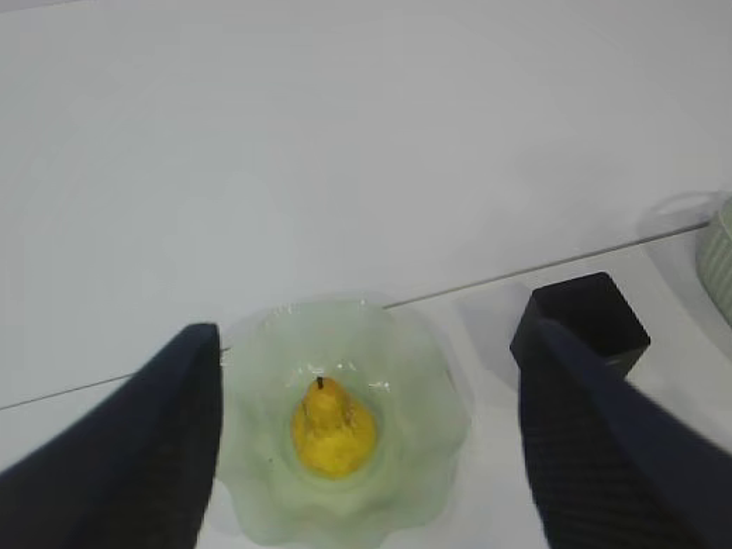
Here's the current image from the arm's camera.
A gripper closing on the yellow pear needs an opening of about 2.8in.
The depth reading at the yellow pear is 21.9in.
